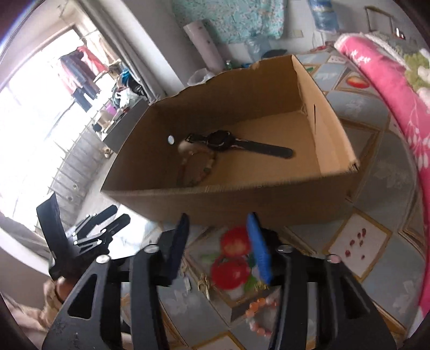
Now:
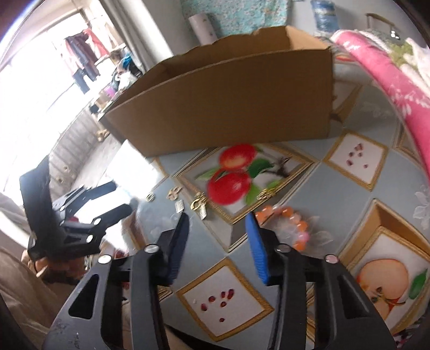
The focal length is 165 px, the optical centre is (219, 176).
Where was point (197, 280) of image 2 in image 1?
[206, 341]
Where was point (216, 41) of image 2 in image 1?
[211, 78]
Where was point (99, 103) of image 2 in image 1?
[101, 123]
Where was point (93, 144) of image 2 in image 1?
[100, 161]
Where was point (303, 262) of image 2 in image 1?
on the gripper
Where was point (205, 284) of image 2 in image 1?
[212, 344]
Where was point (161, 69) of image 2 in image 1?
[154, 114]
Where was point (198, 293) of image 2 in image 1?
[207, 349]
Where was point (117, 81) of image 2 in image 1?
[118, 99]
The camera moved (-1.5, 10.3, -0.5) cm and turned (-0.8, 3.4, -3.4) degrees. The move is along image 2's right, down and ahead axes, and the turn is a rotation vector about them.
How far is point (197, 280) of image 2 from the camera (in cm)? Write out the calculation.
In image 1: (206, 341)
Lens distortion: too large to triangulate
Depth by eye ≈ 13.2 cm
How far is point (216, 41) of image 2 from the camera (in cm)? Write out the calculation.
In image 1: (211, 78)
Lens distortion: too large to triangulate
Depth by eye ≈ 26.6 cm
